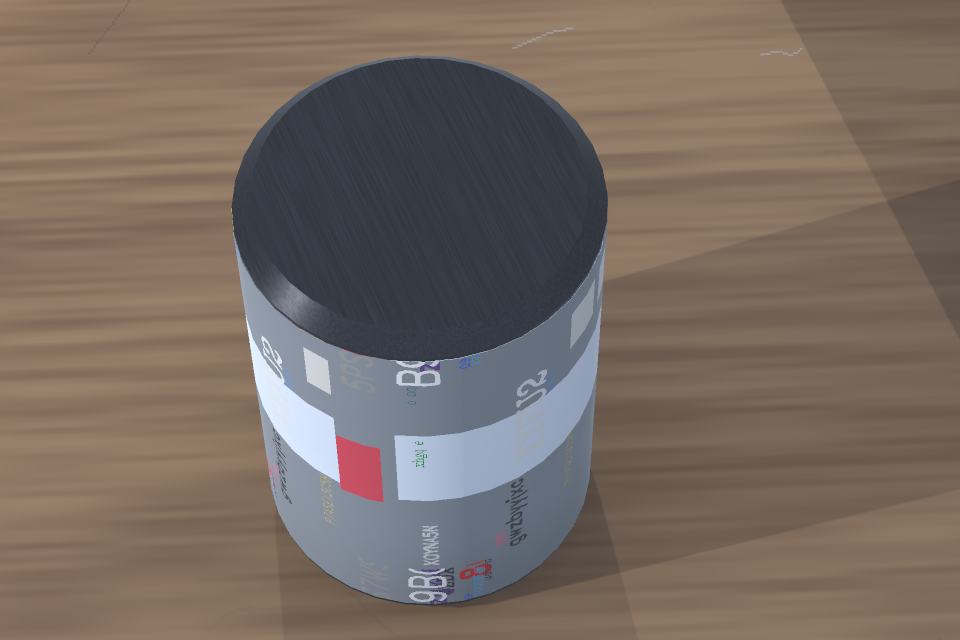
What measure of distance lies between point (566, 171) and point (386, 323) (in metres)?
0.05

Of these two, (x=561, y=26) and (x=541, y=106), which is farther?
(x=561, y=26)

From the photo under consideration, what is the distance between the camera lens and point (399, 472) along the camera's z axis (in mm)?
494

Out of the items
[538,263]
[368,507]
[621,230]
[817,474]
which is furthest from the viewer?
[621,230]

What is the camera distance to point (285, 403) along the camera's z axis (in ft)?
1.62

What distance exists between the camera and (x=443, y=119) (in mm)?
485

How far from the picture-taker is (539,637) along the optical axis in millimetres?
543

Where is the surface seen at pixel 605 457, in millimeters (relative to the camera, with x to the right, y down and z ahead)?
(29, 32, 569)

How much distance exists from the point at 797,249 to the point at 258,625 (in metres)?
0.16

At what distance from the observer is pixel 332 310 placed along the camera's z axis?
0.46m

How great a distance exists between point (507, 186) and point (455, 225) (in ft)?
0.04

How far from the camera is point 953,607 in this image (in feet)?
1.79

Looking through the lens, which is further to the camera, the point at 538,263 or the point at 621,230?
the point at 621,230

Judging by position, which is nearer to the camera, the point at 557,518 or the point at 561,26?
the point at 557,518

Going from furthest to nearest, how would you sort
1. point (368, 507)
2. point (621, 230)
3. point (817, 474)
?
point (621, 230) → point (817, 474) → point (368, 507)

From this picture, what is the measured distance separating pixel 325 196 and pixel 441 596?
110 millimetres

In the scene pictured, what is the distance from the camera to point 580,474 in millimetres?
538

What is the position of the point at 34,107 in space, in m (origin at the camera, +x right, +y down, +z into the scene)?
(-0.115, -0.055, 0.627)

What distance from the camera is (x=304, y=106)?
0.49 meters

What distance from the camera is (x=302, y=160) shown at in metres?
0.48

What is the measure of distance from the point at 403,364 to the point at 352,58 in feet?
0.63

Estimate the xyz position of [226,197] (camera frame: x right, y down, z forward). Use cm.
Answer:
(-6.4, -3.1, 61.1)

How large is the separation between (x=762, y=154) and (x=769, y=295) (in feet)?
0.14
